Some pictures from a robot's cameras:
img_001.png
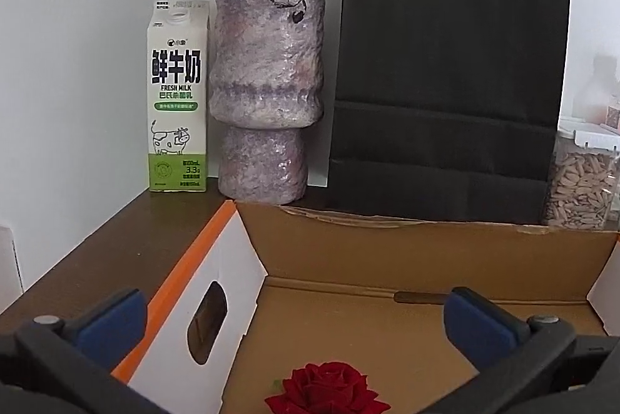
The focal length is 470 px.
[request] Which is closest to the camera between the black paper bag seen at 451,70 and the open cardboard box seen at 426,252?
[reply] the open cardboard box
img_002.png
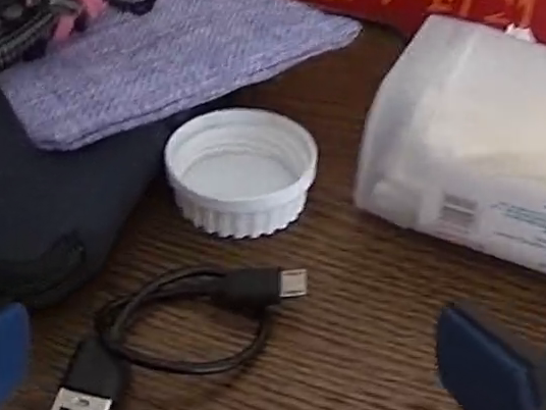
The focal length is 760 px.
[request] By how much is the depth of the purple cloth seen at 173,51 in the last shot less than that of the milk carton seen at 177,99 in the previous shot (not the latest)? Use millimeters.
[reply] 328 mm
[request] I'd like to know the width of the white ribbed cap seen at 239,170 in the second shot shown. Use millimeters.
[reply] 40 mm
